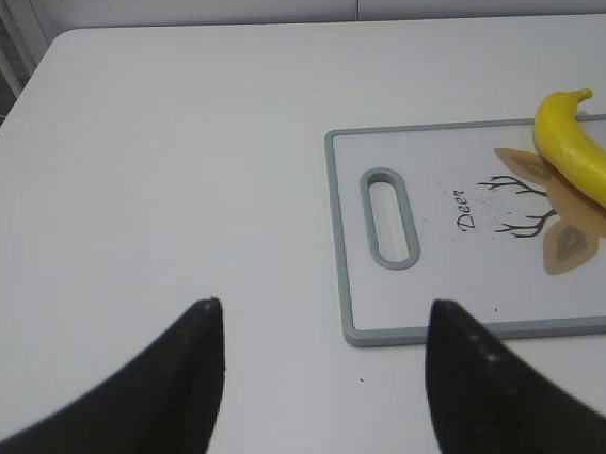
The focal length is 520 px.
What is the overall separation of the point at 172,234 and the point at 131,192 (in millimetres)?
68

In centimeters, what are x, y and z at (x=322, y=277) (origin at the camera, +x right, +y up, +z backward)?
(1.6, -4.0, -41.3)

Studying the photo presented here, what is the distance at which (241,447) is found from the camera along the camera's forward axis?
33.7 cm

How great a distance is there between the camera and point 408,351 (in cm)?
37.2

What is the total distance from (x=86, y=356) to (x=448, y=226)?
0.960 ft

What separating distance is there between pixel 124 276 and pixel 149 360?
35.1cm

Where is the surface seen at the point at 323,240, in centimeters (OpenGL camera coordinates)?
(1.7, -1.1, -43.6)

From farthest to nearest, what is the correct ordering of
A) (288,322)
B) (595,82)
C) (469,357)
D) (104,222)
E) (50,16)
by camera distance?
(50,16) → (595,82) → (104,222) → (288,322) → (469,357)

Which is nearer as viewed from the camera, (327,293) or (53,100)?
(327,293)

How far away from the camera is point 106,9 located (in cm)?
65.3

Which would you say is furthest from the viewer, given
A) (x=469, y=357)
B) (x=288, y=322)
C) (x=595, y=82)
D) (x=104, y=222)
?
(x=595, y=82)

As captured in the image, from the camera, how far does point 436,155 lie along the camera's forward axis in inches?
19.23

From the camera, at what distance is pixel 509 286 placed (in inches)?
15.59

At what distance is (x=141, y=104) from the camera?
1.850 feet

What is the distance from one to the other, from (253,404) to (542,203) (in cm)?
29.0

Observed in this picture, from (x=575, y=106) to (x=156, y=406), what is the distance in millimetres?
517

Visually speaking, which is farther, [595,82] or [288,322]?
[595,82]

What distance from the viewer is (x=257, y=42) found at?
0.636m

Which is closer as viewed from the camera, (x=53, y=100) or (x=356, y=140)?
(x=356, y=140)

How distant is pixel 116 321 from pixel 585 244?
36.8 cm

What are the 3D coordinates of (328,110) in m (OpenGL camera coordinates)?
(0.026, 0.123, -0.545)

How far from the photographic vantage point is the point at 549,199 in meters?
0.447

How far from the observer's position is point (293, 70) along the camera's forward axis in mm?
593
